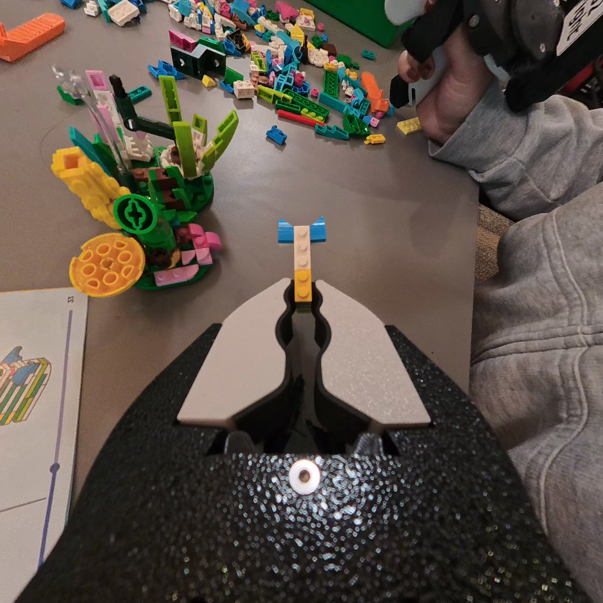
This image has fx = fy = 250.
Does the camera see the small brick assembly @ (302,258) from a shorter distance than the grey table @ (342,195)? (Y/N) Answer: Y.
